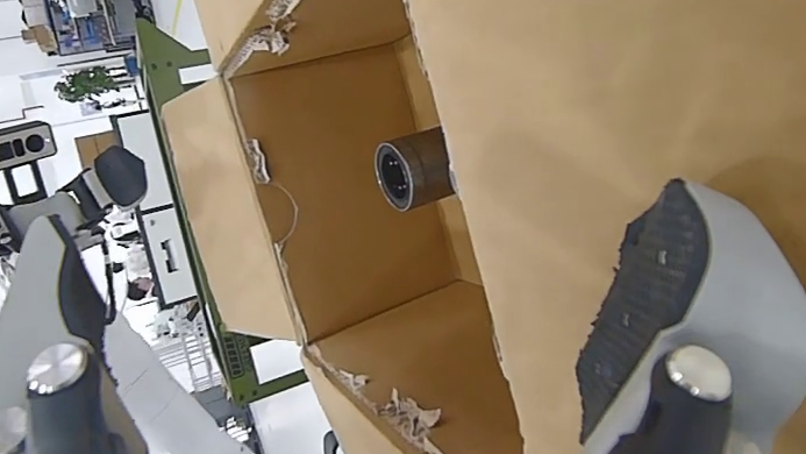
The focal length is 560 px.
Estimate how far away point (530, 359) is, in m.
0.16
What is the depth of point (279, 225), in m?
0.45
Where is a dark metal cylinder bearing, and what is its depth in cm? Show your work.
Pixel: (415, 172)
Edge pixels: (404, 136), (424, 204)
Apparent span = sqrt((424 - 404)^2 + (204 - 136)^2) = 71 px
Actual span: about 4.9 cm
Distance = focal length * actual span / apparent span = 560 * 4.9 / 71 = 38.6 cm
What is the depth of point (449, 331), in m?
0.40
